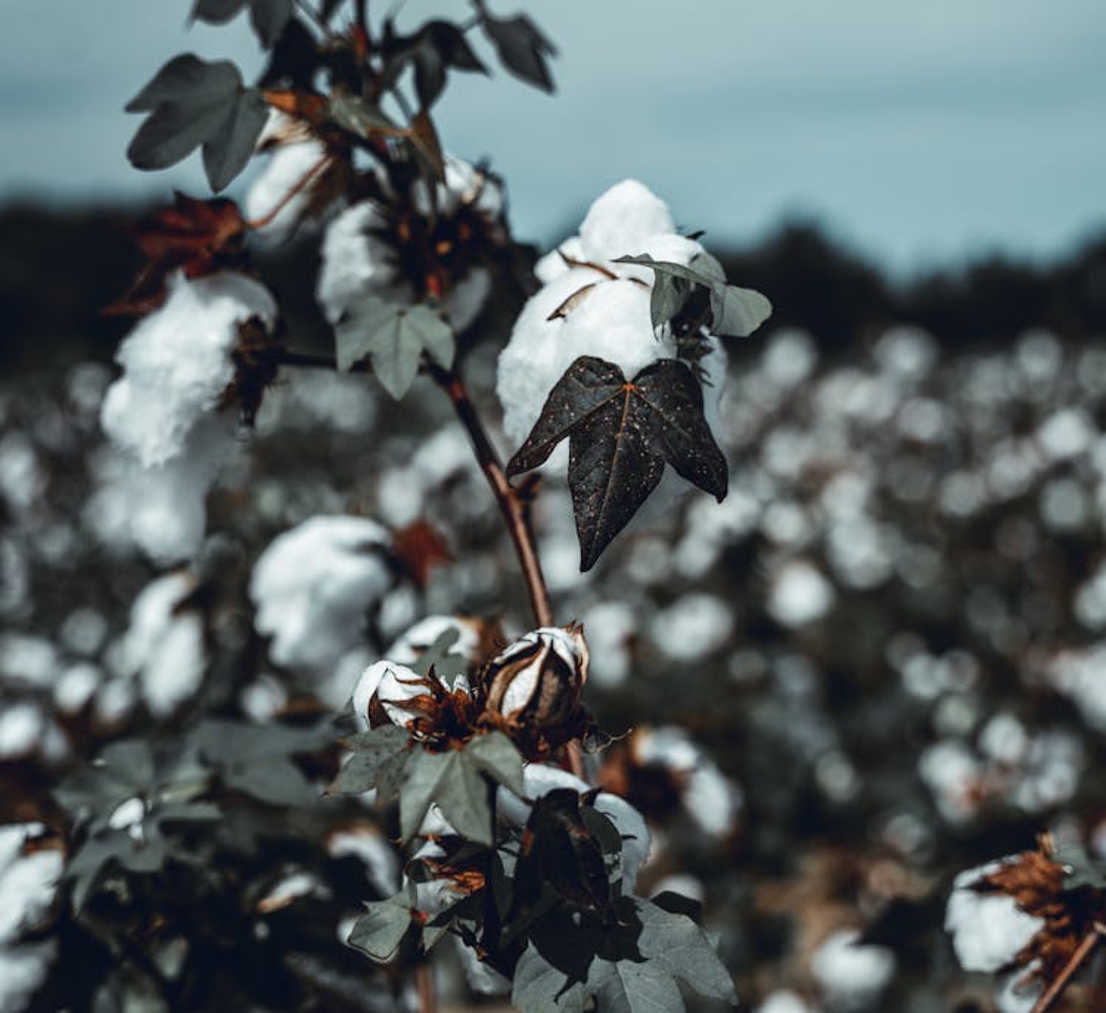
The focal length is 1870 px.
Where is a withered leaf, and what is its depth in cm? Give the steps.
Pixel: (623, 441)
Opposite edges: (508, 474), (702, 400)
Apparent size = √((702 − 508)² + (474 − 400)²) = 208 px
True size ≈ 6.1 cm
Distance from the camera = focal length × true size / apparent size = 1870 × 6.1 / 208 = 54.8 cm
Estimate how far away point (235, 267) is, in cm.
66.9
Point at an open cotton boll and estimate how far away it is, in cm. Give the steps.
Pixel: (596, 310)
Opposite edges: (513, 440), (664, 204)
Apparent size = √((664 − 513)² + (440 − 204)²) = 280 px
True size ≈ 8.8 cm
Distance from the camera = focal length × true size / apparent size = 1870 × 8.8 / 280 = 58.8 cm
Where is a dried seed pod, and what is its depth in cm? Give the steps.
Pixel: (538, 677)
Opposite edges: (494, 711), (583, 640)
Apparent size = √((583 − 494)² + (711 − 640)²) = 114 px
True size ≈ 3.2 cm
Distance from the camera = focal length × true size / apparent size = 1870 × 3.2 / 114 = 52.5 cm
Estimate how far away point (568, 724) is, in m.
0.537
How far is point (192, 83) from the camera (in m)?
0.661
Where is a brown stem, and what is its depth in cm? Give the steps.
Pixel: (500, 490)
Opposite edges: (432, 363), (550, 625)
Apparent size = √((550 − 432)² + (625 − 363)²) = 287 px
True size ≈ 10.2 cm
Distance from the camera = focal length × true size / apparent size = 1870 × 10.2 / 287 = 66.5 cm
